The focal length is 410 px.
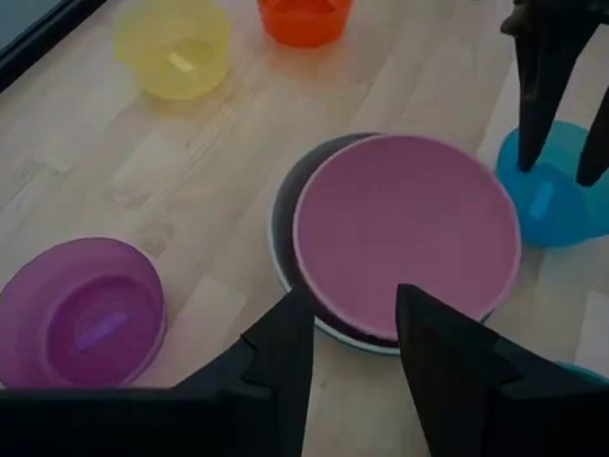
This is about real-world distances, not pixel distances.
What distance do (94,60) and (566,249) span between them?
51.3cm

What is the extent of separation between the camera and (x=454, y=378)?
0.070m

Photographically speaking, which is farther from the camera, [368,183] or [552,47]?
[368,183]

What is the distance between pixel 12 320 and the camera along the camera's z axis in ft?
0.965

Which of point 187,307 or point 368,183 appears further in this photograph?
point 187,307

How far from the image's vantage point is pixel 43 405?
1.39 inches

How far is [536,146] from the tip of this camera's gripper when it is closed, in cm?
15.1

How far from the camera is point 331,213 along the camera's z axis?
275 millimetres

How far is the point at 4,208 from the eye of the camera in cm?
37.3

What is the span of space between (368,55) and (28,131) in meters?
0.360

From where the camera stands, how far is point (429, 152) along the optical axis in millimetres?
295

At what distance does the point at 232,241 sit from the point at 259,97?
166mm

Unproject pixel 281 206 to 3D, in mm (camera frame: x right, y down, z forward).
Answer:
(-16, -15, 279)

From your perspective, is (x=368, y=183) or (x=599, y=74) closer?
(x=368, y=183)

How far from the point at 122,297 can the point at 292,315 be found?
0.292 meters

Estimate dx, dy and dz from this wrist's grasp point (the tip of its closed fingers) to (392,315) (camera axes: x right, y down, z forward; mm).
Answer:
(39, 33, 138)

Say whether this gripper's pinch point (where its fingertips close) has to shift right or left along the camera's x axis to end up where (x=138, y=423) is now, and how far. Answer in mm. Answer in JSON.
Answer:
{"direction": "left", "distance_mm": 29}

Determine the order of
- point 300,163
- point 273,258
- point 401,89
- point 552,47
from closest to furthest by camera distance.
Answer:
point 552,47 < point 273,258 < point 300,163 < point 401,89

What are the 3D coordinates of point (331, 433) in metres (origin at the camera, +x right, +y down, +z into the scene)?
(0.020, 0.147, 0.292)

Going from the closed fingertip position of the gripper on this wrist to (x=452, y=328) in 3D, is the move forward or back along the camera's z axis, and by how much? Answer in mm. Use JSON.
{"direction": "back", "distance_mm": 31}

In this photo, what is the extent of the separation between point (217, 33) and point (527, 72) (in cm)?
35.5

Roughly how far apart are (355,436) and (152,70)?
1.308 feet

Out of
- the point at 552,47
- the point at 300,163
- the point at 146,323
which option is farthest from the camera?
the point at 146,323

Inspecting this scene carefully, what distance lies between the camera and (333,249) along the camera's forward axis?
0.267m

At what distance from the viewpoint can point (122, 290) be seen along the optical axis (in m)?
0.338

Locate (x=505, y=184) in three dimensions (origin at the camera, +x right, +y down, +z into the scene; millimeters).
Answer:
(189, -41, 378)

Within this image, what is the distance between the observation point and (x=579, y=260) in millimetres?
349
